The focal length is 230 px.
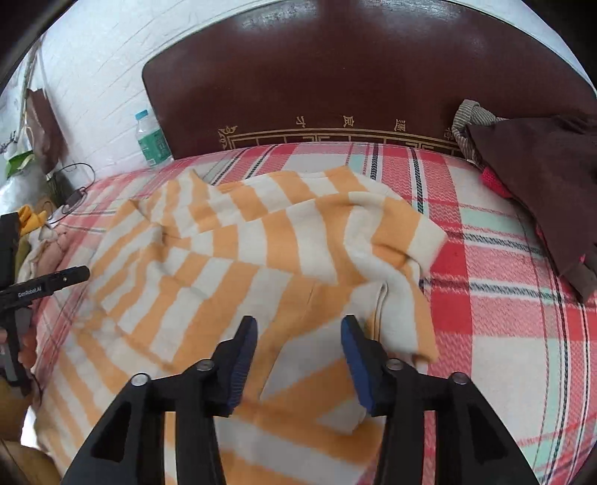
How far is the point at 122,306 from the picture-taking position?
0.555 ft

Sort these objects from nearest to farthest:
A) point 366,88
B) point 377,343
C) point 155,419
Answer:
point 155,419, point 377,343, point 366,88

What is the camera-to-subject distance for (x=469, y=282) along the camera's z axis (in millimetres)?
138

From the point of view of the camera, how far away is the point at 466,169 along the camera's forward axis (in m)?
0.218

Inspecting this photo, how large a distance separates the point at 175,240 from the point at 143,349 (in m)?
0.115

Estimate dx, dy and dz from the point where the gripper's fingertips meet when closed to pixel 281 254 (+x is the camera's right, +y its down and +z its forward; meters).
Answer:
(-0.015, -0.039, 0.043)

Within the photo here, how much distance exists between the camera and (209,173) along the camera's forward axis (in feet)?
1.016

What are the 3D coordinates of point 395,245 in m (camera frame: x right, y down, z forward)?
(0.063, -0.008, 0.142)

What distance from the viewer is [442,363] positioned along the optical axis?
110mm

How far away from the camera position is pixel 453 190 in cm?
20.0

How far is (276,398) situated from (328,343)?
4.4 centimetres

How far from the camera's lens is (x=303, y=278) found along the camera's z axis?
0.510 ft

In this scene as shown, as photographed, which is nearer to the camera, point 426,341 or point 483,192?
point 426,341

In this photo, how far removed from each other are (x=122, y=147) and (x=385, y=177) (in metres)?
0.651

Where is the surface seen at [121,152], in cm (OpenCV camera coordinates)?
(-50.1, -29.6, 44.9)

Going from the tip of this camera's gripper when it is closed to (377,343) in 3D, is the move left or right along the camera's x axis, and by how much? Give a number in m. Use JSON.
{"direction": "right", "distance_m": 0.032}

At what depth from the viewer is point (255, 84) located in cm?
26.8

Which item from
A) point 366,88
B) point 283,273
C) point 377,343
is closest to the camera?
point 377,343

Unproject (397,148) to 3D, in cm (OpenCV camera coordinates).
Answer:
(13.3, -14.9, 26.6)

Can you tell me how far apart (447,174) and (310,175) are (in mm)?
163

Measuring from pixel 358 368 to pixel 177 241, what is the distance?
0.671 ft

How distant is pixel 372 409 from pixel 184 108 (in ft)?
1.578

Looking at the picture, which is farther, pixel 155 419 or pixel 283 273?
pixel 283 273

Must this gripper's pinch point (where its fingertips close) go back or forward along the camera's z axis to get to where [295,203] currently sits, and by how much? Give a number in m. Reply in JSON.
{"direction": "forward", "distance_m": 0.072}

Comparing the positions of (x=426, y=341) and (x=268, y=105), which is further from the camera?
(x=268, y=105)

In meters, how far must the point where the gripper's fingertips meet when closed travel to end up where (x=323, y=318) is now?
0.015

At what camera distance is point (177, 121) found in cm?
34.5
